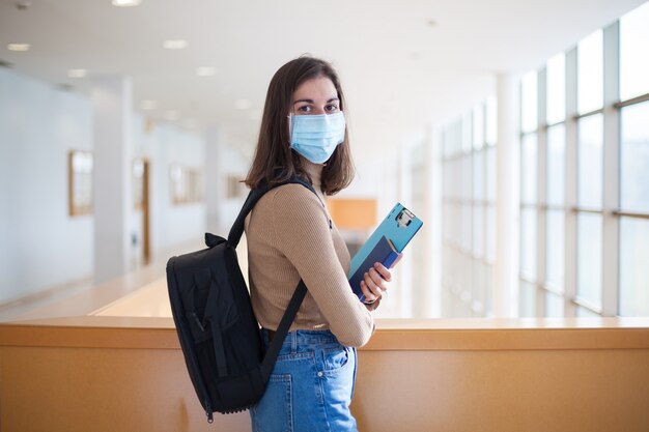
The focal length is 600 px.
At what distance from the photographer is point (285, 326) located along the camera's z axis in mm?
1479

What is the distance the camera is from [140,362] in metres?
2.34

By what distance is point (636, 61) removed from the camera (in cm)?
618

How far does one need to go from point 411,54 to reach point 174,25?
3.10m

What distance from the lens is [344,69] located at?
9.01 metres

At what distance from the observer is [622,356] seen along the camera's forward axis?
2322mm

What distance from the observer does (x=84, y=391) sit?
235cm

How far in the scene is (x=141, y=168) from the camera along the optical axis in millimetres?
15484

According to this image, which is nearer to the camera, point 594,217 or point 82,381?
point 82,381

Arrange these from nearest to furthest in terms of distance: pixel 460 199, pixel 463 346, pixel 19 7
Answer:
pixel 463 346 → pixel 19 7 → pixel 460 199

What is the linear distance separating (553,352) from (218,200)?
14.1 m

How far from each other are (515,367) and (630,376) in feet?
1.49

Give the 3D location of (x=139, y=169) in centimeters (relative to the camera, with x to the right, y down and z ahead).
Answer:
(-475, -120, 1527)

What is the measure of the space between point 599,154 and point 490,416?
5610 millimetres

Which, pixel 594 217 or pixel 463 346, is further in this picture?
pixel 594 217

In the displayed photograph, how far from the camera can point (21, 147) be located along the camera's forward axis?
378 inches

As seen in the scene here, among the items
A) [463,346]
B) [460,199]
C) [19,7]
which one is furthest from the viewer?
[460,199]

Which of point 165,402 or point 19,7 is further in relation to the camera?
point 19,7

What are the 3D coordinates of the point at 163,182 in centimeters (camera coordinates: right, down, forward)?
(-466, -96, 1719)

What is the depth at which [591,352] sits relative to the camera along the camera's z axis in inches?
91.4

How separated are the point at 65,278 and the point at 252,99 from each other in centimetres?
498

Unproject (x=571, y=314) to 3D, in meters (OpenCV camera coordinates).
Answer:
(3.26, 1.30, 7.84)

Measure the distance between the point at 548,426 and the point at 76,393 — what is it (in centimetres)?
186
